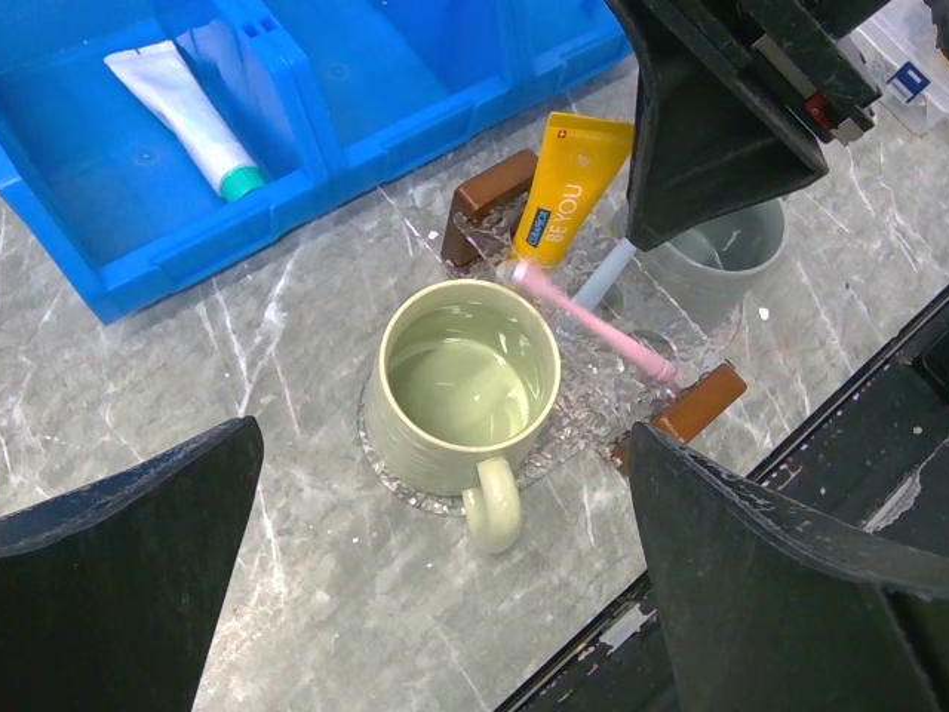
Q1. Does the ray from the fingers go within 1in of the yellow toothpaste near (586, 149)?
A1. no

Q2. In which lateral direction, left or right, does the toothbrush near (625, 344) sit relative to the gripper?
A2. right

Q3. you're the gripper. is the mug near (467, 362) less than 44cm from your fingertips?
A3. yes

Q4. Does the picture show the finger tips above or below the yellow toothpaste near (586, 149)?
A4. below

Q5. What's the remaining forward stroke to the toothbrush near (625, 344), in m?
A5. 0.150

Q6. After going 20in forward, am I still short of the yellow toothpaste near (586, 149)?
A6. no

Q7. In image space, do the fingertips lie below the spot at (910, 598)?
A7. no

